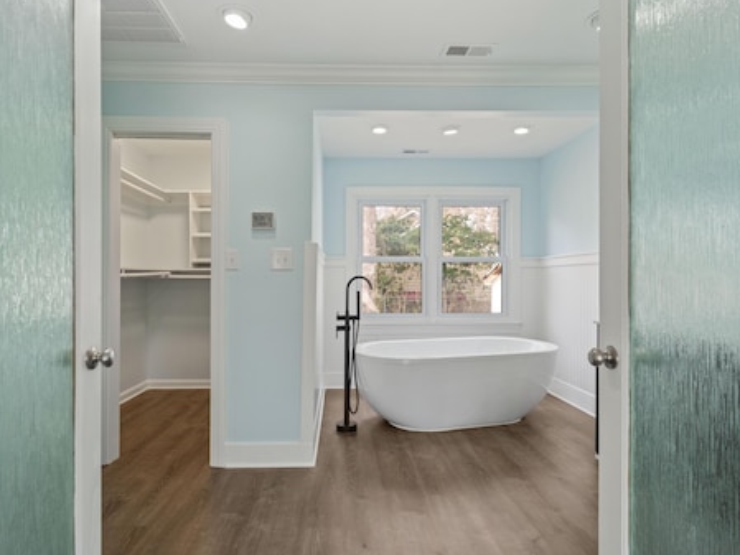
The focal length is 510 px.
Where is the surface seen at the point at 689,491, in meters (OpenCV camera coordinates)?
(0.64, 0.43, 1.03)

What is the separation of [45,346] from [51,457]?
250 millimetres

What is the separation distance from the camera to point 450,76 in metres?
2.98

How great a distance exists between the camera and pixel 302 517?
7.24 ft

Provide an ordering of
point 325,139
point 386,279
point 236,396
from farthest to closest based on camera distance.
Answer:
point 386,279 > point 325,139 > point 236,396

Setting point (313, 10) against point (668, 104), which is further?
point (313, 10)

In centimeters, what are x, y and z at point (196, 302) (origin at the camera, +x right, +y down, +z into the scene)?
(-170, 24, 492)

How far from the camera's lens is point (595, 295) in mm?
3991

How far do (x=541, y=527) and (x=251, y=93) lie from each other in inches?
105

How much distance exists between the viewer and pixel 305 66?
288 cm

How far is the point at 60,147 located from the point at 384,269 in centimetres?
414

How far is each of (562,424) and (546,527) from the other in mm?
1716

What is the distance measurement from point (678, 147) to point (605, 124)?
29 cm

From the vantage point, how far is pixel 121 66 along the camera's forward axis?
9.35 ft

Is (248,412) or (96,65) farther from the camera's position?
(248,412)

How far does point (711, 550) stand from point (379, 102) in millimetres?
2628

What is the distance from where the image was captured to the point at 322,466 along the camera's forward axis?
9.29ft

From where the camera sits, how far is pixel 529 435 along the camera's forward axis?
344cm

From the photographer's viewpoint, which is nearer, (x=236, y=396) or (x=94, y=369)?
(x=94, y=369)

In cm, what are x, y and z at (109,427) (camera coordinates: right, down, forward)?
(-153, 88, 291)

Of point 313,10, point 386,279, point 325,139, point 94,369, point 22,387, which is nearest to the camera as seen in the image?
point 22,387

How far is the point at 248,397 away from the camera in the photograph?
2.88 metres

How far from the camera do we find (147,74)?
113 inches
